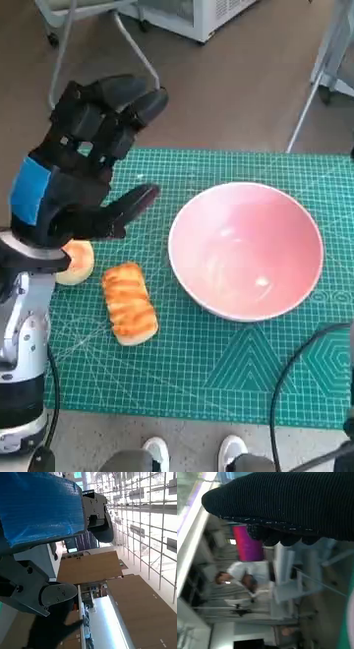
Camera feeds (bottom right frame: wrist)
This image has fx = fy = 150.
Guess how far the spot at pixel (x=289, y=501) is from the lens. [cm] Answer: 6.3
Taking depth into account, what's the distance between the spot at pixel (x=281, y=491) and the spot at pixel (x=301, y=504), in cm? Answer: 1.0
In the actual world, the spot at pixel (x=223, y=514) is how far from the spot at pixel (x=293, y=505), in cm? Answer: 3.7
